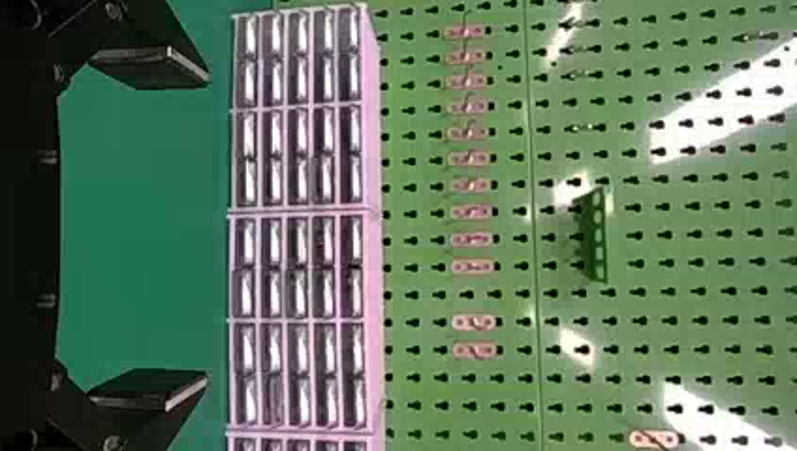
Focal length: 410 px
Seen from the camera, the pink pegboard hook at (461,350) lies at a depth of 731 mm.
